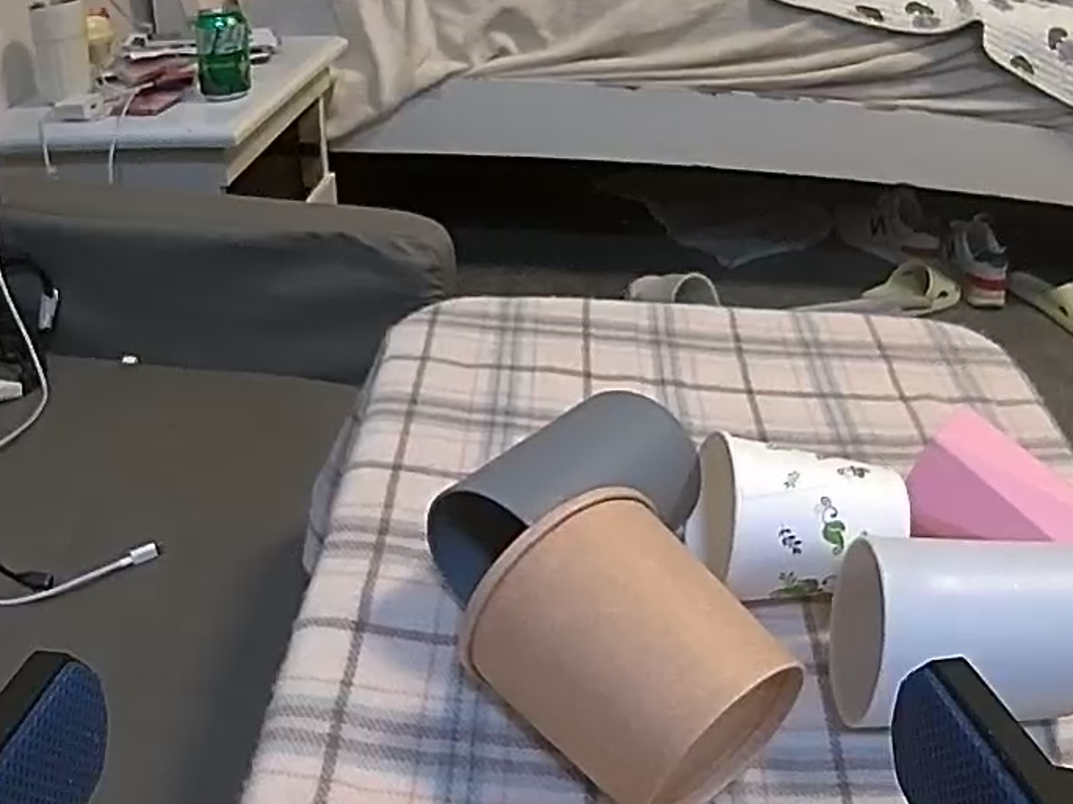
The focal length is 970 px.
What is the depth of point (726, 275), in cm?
175.0
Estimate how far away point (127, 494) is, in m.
0.753
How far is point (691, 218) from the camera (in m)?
1.868
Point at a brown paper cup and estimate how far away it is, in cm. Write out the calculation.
Pixel: (596, 621)
Edges: (544, 738), (710, 572)
Apparent size = √((710 - 544)² + (738 - 572)²) = 235 px
Real size ≈ 7.5 cm
Depth = focal length × real size / apparent size = 970 × 7.5 / 235 = 31.0 cm
